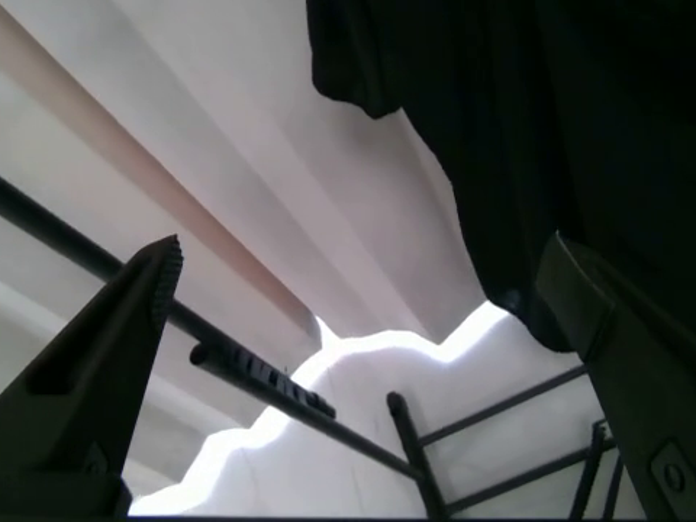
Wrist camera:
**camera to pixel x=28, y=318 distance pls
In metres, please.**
Maybe 0.806 metres.

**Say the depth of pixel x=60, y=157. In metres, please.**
It's roughly 0.659 metres from the lens.

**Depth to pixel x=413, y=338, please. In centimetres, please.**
It's roughly 115.0 centimetres from the lens.

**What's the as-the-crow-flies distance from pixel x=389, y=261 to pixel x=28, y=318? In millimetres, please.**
About 673 millimetres.

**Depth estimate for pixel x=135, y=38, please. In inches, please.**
I'd estimate 21.9 inches.

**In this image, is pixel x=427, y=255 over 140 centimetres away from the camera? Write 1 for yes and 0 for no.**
0

